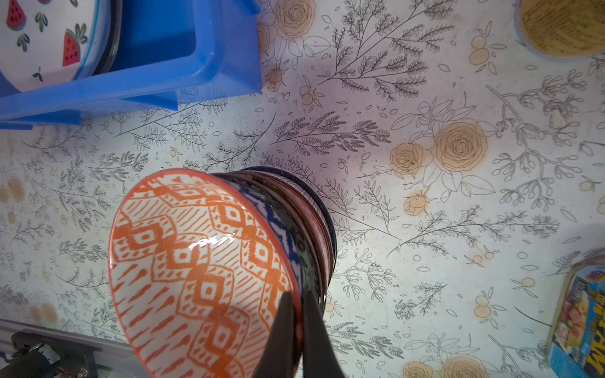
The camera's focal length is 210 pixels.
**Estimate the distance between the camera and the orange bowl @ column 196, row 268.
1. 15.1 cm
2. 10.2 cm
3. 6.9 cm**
1.

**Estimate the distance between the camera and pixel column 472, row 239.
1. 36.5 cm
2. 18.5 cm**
2.

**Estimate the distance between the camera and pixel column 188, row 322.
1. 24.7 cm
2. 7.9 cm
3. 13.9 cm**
3.

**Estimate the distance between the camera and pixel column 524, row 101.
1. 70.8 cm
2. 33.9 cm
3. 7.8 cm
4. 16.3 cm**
4.

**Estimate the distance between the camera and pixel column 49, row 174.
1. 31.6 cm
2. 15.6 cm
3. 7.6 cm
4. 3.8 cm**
1.

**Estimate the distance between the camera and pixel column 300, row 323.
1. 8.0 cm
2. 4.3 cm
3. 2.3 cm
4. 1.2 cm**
1.

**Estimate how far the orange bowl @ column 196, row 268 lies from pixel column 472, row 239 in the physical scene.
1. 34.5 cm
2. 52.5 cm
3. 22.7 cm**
3.

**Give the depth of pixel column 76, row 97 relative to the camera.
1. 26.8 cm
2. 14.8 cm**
2.

